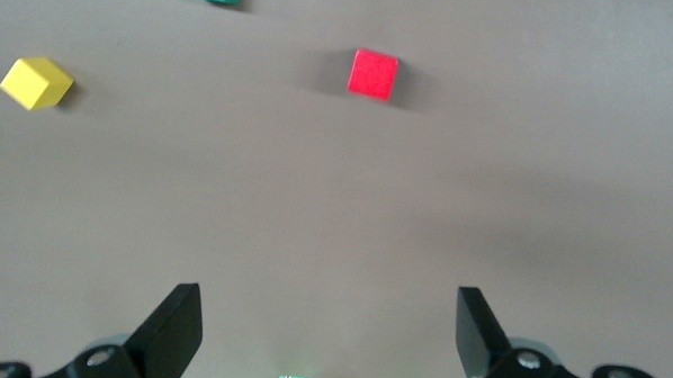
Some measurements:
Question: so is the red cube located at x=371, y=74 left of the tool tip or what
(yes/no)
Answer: no

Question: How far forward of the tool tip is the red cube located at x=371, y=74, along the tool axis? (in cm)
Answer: 37.2 cm

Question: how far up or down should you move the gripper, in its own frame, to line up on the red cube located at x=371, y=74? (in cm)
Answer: up by 9.4 cm

